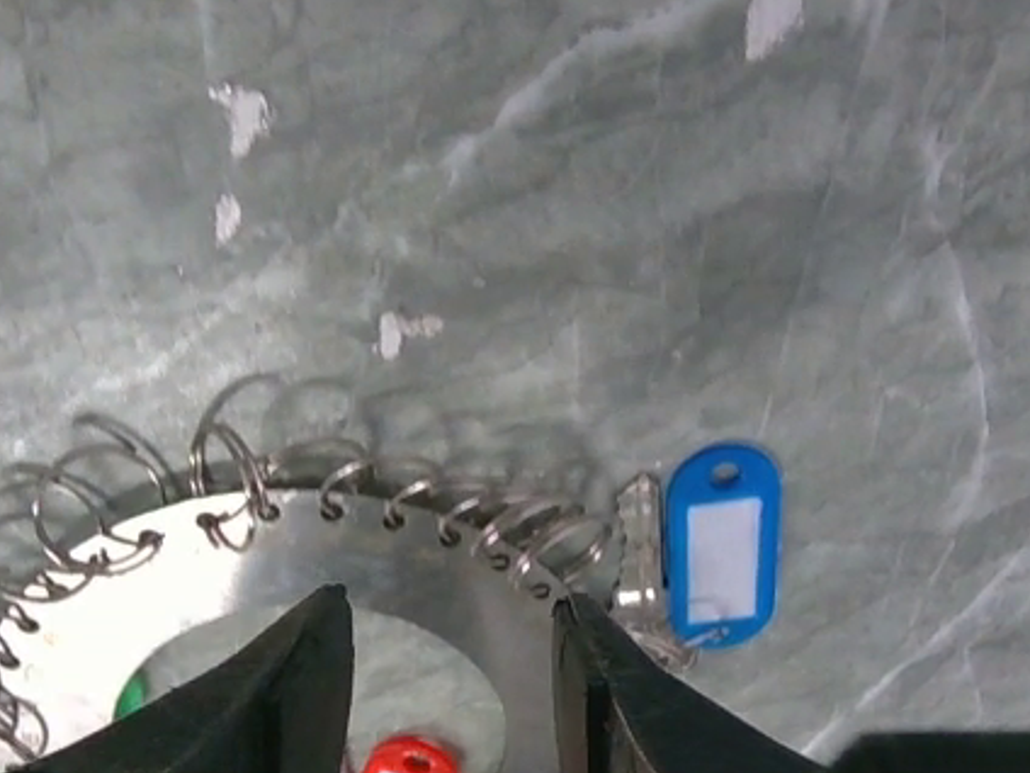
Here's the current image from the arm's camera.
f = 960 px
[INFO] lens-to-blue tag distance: 18.6 cm
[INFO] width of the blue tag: 2.3 cm
